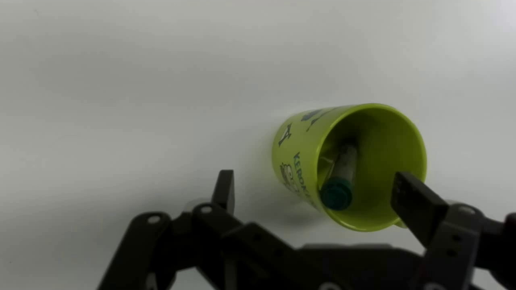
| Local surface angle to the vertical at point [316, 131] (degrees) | 0 |
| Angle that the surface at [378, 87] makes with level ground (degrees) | 0 |
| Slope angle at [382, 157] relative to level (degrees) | 78 |
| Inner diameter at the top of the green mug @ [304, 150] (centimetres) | 7.3 |
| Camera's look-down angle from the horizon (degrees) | 76 |
